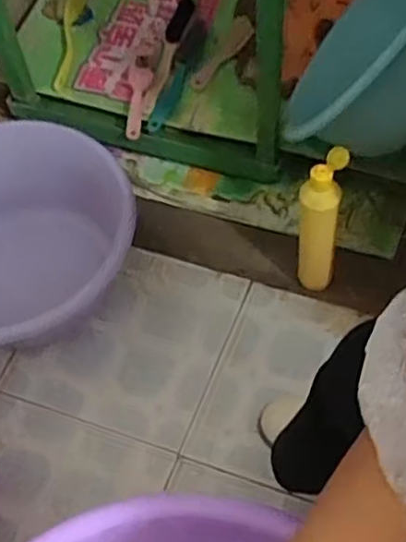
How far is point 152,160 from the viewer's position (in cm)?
115.9

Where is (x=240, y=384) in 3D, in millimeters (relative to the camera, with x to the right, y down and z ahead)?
(53, 161, 951)

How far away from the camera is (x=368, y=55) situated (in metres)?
1.059

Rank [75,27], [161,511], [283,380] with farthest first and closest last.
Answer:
[75,27] → [283,380] → [161,511]

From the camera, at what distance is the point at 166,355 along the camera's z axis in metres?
0.990

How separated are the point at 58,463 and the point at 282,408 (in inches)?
12.44

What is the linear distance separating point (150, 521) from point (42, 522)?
1.382 feet

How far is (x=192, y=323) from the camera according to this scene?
3.327 feet

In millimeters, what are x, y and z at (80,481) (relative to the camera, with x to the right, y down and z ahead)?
(-166, 284, 894)

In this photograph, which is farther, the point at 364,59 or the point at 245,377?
the point at 364,59

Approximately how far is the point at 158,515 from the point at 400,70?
2.098 ft

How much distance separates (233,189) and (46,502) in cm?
56.4

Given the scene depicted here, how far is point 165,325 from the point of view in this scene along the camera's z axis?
3.322 ft

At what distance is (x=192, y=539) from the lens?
1.670ft

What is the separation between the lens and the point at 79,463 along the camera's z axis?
2.984 feet

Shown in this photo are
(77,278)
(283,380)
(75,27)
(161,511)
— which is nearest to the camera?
(161,511)

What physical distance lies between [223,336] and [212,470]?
0.651ft

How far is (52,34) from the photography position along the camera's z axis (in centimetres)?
129.4

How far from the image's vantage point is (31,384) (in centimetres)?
97.7

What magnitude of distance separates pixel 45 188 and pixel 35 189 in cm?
1.5

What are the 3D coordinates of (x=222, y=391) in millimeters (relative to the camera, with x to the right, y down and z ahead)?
(28, 170, 949)

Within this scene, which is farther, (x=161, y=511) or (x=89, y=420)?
(x=89, y=420)
